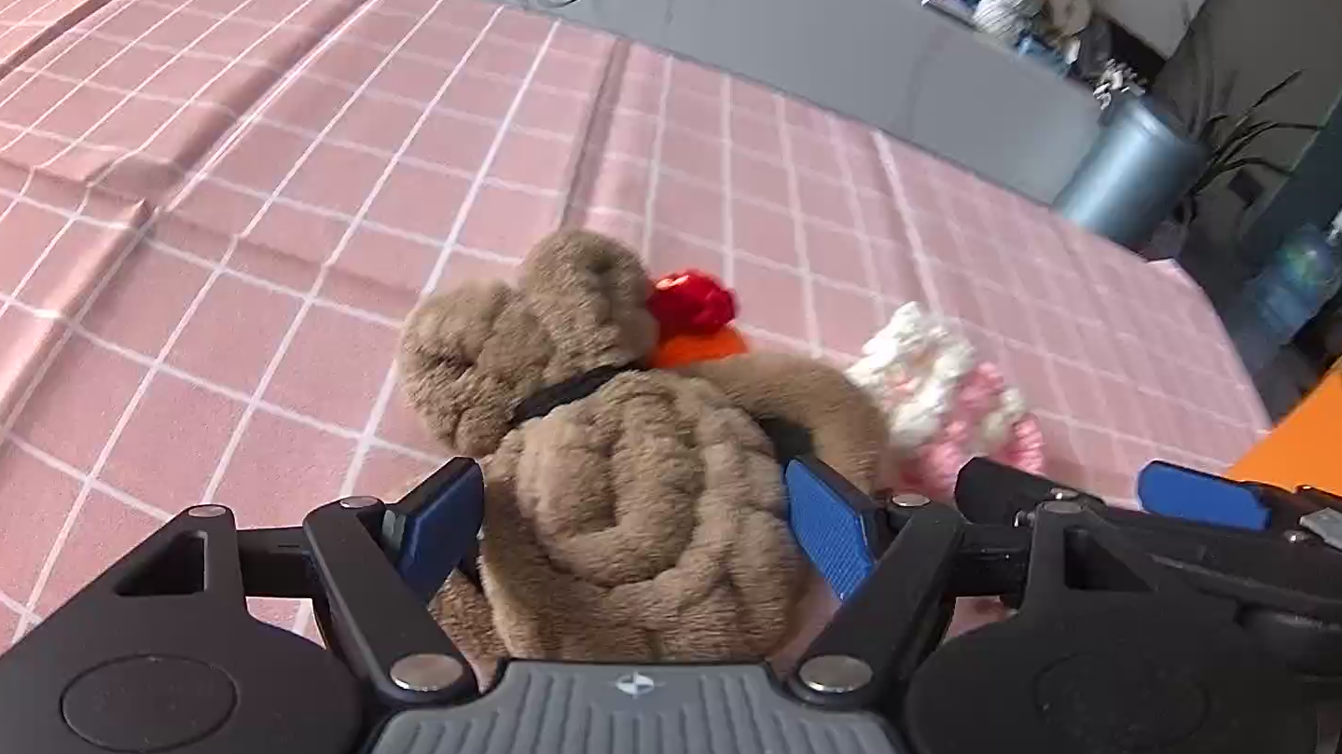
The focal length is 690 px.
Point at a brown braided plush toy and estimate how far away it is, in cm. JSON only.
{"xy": [630, 475], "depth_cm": 15.3}
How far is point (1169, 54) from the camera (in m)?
1.377
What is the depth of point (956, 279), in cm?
35.9
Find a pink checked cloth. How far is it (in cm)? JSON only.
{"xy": [211, 203], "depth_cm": 24.4}
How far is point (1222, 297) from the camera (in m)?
1.579
